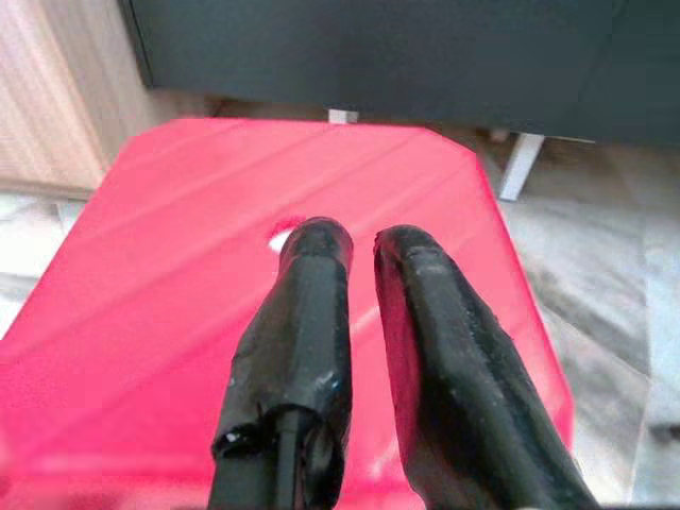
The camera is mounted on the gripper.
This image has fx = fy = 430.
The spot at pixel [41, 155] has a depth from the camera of 728 mm.
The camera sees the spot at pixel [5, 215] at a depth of 847 mm.
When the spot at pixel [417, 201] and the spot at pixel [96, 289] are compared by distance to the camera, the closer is the spot at pixel [96, 289].
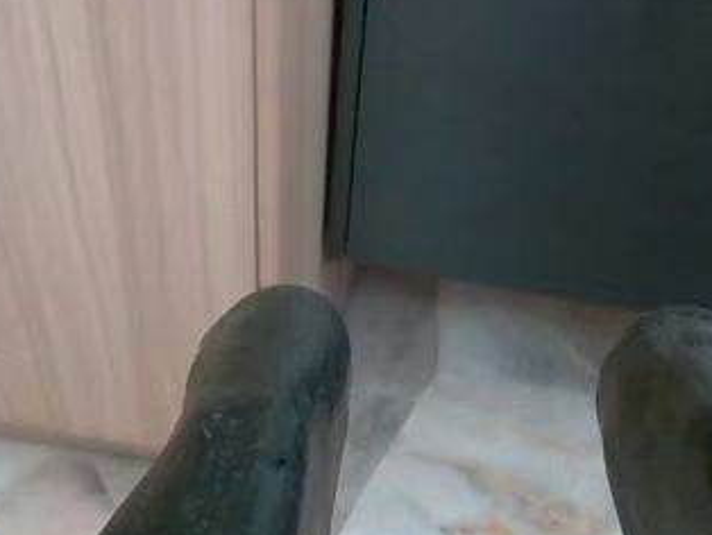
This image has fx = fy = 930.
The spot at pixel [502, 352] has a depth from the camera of 1082 mm.
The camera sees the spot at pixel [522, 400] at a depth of 1022 mm.
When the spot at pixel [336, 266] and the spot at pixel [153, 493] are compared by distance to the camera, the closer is the spot at pixel [153, 493].
